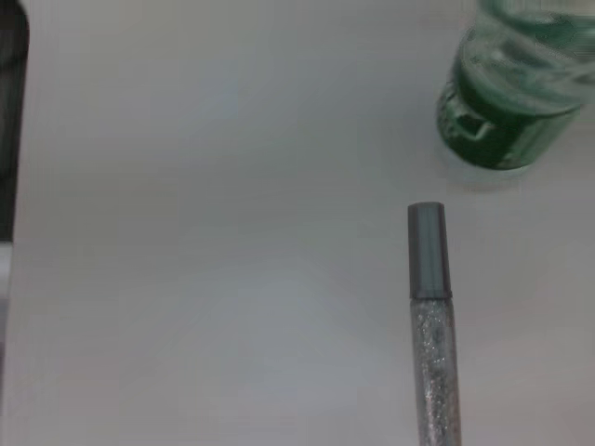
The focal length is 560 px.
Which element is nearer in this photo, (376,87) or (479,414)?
(479,414)

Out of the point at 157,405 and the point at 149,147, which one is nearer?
the point at 157,405

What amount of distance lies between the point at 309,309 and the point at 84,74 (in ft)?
0.629

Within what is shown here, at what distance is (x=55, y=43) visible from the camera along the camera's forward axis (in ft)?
1.116

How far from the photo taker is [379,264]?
0.293 m

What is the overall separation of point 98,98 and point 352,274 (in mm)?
179

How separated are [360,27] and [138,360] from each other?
0.223 m

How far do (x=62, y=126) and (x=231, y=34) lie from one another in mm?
111

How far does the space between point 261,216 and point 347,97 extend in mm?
85

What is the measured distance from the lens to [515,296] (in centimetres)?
28.5

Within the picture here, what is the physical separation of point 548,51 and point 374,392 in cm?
17.0

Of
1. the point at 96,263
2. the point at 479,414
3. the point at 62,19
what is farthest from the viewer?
the point at 62,19

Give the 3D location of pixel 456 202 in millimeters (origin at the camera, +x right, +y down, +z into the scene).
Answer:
(81, -12, 301)

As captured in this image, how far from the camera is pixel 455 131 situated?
0.848 ft

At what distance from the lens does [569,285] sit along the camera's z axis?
285mm

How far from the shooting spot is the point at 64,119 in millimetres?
326

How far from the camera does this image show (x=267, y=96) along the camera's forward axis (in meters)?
0.324

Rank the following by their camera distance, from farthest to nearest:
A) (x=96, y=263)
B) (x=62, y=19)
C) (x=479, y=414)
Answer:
(x=62, y=19), (x=96, y=263), (x=479, y=414)

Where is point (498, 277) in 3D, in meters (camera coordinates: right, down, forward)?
(0.099, 0.027, 0.288)

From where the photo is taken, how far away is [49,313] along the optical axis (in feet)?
0.968

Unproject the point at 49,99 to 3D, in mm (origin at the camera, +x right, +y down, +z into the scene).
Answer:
(-148, -72, 330)

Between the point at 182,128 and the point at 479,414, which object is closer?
the point at 479,414

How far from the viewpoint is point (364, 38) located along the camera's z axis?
1.086 ft
